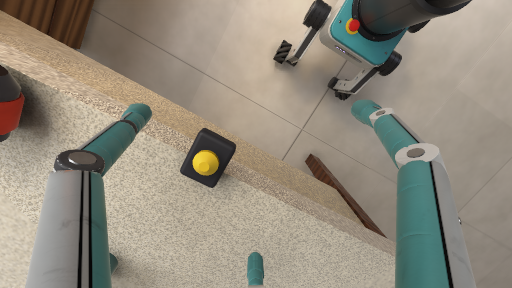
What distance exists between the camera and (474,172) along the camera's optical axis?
1.272m

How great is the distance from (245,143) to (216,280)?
16.21 inches

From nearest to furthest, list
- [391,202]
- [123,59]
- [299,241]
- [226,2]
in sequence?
[299,241] → [226,2] → [123,59] → [391,202]

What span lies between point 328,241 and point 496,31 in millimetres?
1432

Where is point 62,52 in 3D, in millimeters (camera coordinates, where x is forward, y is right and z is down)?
(584, -543, -257)

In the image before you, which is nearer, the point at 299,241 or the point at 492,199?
the point at 299,241

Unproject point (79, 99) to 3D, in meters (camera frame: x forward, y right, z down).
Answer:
(0.346, -0.294, -0.074)

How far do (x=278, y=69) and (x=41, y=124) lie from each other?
0.932 metres

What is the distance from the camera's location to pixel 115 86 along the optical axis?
56.7 centimetres

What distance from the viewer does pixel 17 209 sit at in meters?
0.399

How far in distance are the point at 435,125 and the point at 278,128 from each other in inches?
35.06

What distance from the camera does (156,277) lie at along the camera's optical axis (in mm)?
457

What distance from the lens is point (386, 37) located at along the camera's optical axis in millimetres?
665

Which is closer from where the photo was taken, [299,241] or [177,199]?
[177,199]

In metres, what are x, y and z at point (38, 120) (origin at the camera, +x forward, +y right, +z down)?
(0.350, -0.366, -0.040)

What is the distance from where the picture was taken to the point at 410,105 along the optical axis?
1141 mm

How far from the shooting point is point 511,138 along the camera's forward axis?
1.211m

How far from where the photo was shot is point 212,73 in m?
1.069

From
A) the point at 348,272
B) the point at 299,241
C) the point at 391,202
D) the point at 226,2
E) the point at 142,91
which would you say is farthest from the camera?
the point at 391,202

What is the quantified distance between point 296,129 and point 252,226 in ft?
2.689

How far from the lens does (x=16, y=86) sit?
30.4 centimetres

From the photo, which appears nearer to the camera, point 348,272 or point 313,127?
point 348,272

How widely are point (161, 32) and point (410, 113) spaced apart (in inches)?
54.11
